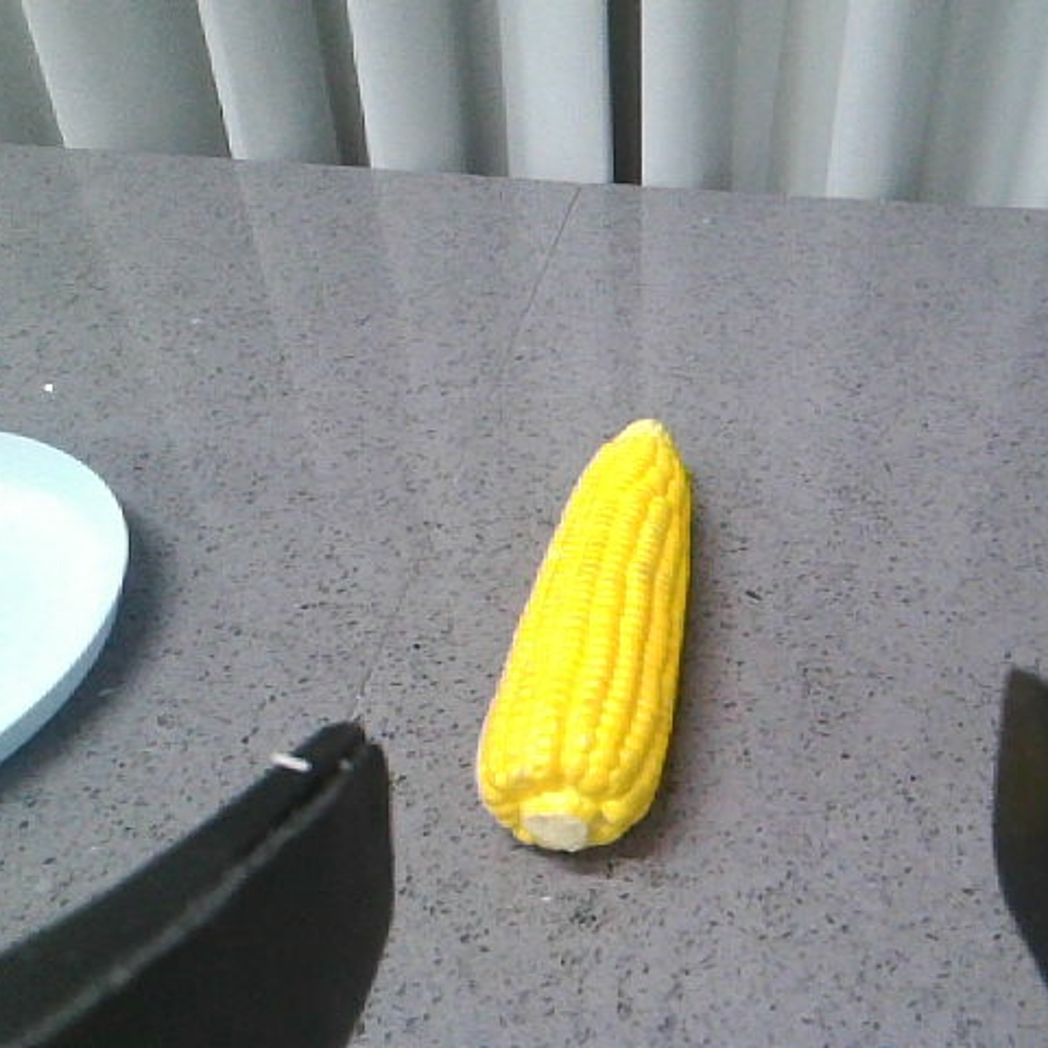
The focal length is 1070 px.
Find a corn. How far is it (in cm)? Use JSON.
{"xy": [577, 730], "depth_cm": 27.9}
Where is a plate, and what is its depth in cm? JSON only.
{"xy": [57, 533], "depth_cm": 38.7}
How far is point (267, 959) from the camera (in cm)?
8.6
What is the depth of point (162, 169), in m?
0.667
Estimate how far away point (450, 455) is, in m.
0.445
